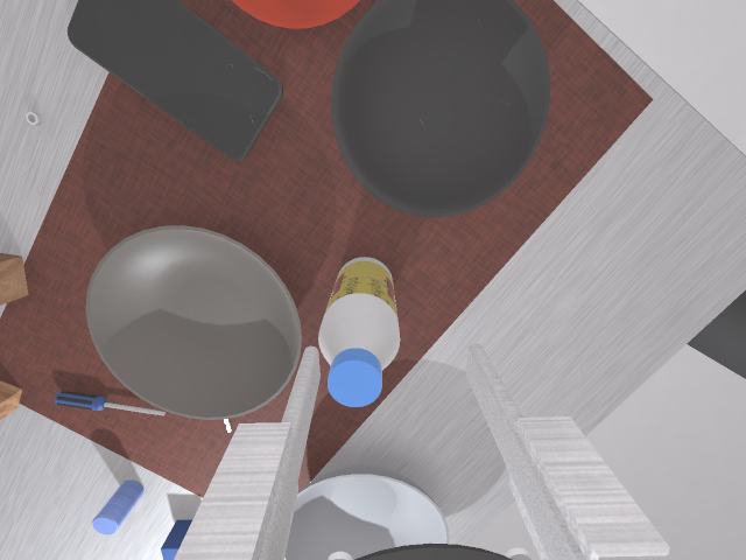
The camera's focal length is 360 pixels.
**How far do I shift left or right to line up with the phone? Answer in millimeters.**
left by 163

**Give me the fingertip distance to the bowl at (363,515). Answer in millimeters. Just the number.**
370

**What's the left-right separation from the fingertips to the surface at (722,354)? Answer in millimeters.**
right by 383

**Which way should I jog the tool to line it up with the bottle, left or right?**
left

**How far above or below the gripper's pointing line does the phone sit in the in-hand camera? Answer in millimeters.**
up by 160

